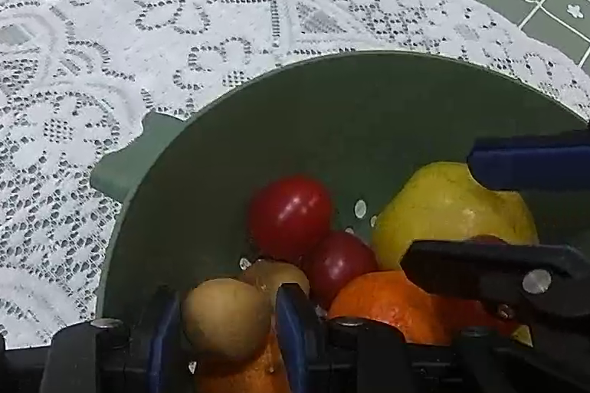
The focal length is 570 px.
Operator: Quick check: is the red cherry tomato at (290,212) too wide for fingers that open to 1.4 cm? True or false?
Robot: true
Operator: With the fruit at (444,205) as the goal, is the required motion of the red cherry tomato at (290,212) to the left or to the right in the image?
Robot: right
